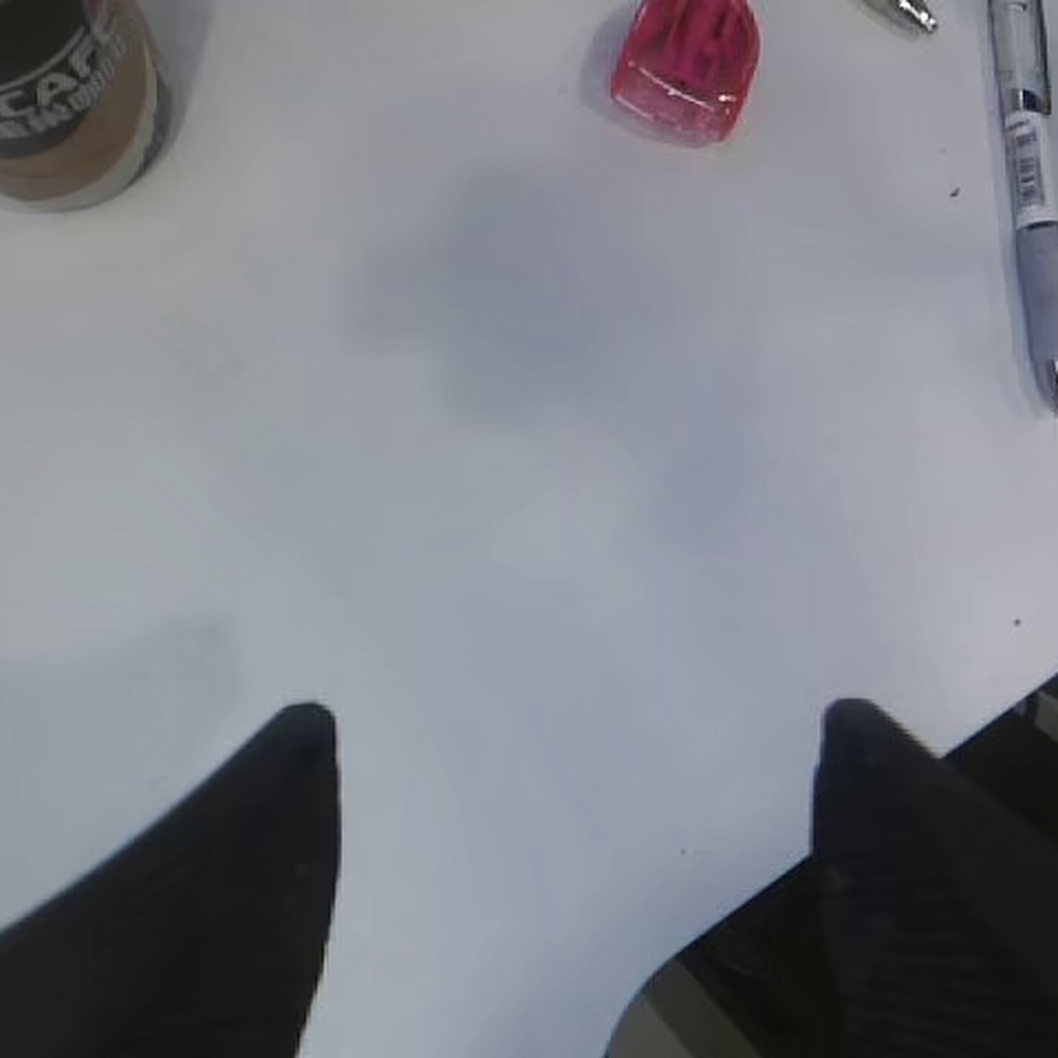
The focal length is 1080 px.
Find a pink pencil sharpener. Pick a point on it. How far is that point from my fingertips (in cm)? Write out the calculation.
Where the fingertips would meet: at (580, 778), depth ≈ 12.0 cm
Pink pencil sharpener: at (686, 65), depth ≈ 29.8 cm
Ahead = object depth - fingertip depth = 29.8 - 12.0 = 17.8 cm
Right of the fingertips ≈ 3.2 cm
Down from the fingertips ≈ -14.9 cm
Distance = √(ahead² + right² + down²) = √(17.8² + 3.2² + (-14.9)²) = 23.4 cm
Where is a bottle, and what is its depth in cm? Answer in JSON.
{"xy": [45, 93], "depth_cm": 23.2}
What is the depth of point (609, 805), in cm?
28.9
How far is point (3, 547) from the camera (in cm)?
27.9
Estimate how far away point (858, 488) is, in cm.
30.6
